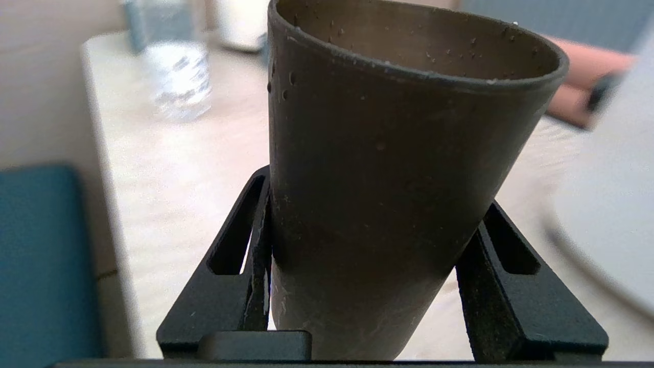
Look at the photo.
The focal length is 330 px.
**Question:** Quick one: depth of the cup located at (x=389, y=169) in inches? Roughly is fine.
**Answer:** 2 inches

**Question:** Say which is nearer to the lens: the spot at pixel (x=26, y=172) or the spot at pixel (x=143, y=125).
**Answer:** the spot at pixel (x=143, y=125)

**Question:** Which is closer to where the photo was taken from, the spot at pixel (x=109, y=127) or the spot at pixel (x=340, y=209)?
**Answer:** the spot at pixel (x=340, y=209)

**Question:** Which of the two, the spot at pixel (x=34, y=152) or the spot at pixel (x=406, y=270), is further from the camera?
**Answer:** the spot at pixel (x=34, y=152)

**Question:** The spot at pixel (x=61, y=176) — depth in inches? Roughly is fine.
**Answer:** 32 inches

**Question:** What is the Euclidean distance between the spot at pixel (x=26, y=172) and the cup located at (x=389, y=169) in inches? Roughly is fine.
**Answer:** 42 inches

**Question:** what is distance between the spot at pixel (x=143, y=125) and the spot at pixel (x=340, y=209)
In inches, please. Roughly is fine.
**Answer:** 17 inches

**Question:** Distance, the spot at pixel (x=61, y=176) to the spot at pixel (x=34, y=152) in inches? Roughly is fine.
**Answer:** 4 inches

